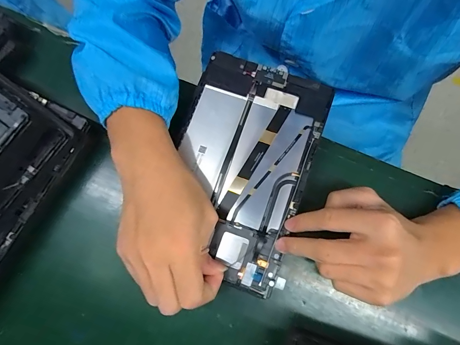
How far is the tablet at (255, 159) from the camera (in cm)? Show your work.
Edges: (285, 70), (230, 284)
Actual size ≈ 24.3 cm
Size in pixels = √((285 − 230)² + (284 − 70)²) = 221 px
Focal length ≈ 290 px
Distance from the camera = focal length × actual size ÷ size in pixels = 290 × 24.3 ÷ 221 = 31.9 cm
